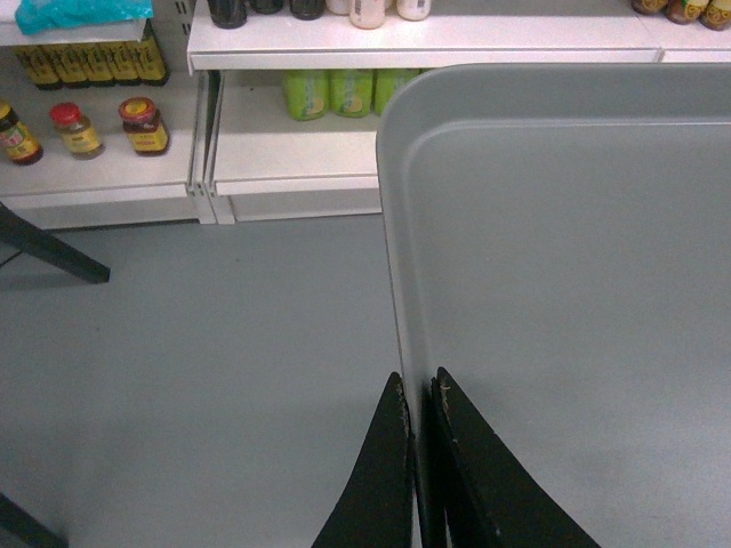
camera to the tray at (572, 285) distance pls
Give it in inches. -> 4.7 inches.
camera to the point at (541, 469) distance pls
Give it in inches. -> 3.7 inches.
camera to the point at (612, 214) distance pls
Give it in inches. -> 5.3 inches.
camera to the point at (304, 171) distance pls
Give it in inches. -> 40.4 inches.
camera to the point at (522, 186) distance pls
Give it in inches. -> 5.5 inches.
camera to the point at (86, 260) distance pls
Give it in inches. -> 37.8 inches.
